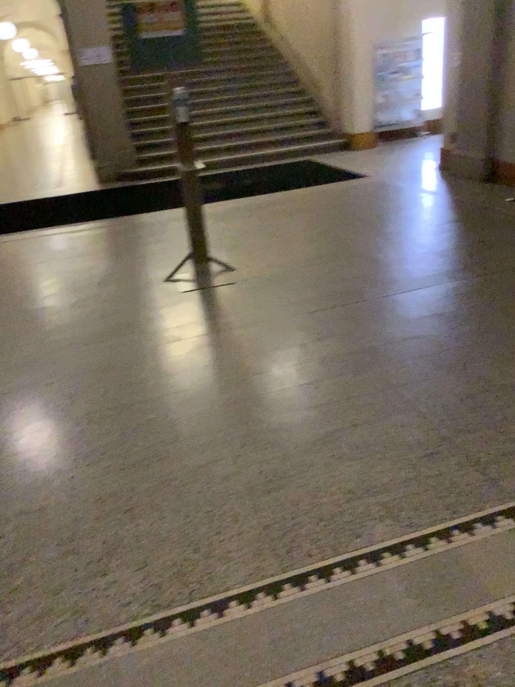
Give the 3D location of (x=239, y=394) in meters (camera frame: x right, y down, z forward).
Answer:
(-0.08, 0.27, 2.65)

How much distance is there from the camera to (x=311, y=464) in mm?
2148

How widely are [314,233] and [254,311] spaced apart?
66.6 inches

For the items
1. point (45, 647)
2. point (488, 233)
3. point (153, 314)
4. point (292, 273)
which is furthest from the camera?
point (488, 233)

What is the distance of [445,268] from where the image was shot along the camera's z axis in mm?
3916

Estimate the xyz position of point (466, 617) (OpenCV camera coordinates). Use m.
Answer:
(0.55, 0.74, 1.49)

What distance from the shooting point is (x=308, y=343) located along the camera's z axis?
10.0ft

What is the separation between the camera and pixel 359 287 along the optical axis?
3736 mm

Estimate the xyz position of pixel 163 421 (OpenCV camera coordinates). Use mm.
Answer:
(-409, 377, 2506)

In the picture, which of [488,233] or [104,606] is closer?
[104,606]

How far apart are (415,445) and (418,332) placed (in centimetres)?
100

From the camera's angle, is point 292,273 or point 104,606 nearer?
point 104,606

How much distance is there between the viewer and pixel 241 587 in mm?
1634

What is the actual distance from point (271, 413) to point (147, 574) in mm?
938

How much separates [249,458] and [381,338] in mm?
1165

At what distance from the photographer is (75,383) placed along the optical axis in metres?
2.90

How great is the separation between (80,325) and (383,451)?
7.28 ft

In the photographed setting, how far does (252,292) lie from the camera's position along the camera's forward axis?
3.83m

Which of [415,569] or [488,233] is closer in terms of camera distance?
[415,569]

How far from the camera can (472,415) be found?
2322mm

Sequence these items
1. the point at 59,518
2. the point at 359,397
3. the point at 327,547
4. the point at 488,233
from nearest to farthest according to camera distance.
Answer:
the point at 327,547 → the point at 59,518 → the point at 359,397 → the point at 488,233

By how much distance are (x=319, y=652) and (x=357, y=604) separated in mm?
185

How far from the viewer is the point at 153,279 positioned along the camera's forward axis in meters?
4.28
